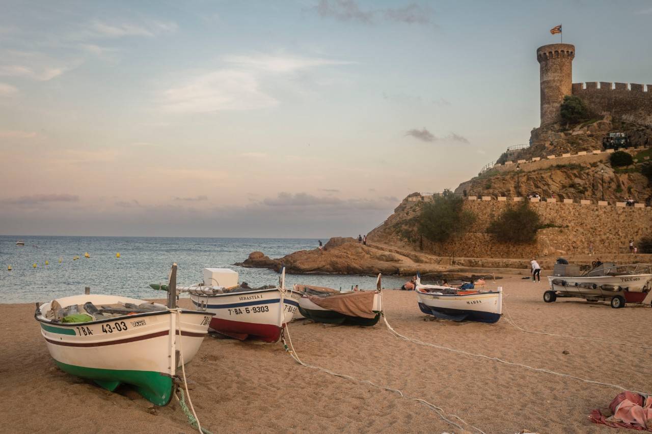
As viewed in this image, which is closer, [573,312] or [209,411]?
[209,411]

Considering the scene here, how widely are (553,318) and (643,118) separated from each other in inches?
2260

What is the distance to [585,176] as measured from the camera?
5228cm

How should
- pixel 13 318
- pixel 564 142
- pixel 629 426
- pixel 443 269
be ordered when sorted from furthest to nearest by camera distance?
pixel 564 142 > pixel 443 269 > pixel 13 318 > pixel 629 426

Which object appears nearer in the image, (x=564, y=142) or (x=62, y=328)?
(x=62, y=328)

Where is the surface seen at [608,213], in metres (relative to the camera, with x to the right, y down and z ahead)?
(24.58, -0.27, 44.38)

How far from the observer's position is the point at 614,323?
46.4 feet

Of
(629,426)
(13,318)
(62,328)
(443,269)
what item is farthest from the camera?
(443,269)

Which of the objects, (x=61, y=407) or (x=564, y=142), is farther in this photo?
(x=564, y=142)

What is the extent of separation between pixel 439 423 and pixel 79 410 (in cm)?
476

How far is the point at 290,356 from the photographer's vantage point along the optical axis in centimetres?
1056

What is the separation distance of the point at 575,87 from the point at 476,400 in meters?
68.2

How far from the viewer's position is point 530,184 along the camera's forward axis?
170 ft

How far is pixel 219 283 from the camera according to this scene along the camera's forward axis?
12.8 metres

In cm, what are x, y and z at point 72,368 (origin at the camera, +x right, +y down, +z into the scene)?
(-379, 227, 762)

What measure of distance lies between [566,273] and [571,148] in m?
45.2

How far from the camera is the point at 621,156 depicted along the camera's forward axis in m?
54.2

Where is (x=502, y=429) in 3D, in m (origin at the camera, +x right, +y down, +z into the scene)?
(2.24, 2.70, 6.48)

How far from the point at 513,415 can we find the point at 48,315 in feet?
25.0

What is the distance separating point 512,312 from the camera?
16750 millimetres

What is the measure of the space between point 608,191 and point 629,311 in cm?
3996

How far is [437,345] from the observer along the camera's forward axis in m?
11.6

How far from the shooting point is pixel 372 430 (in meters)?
6.54
